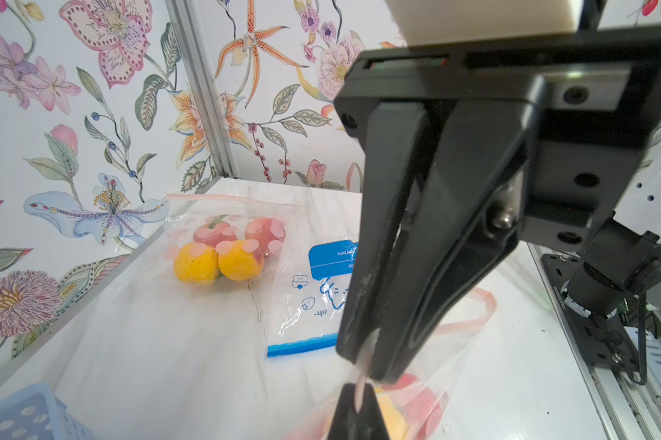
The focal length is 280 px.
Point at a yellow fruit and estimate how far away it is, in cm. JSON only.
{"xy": [195, 260], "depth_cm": 40.5}
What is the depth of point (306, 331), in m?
0.393
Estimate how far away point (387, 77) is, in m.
0.102
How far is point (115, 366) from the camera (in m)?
0.351
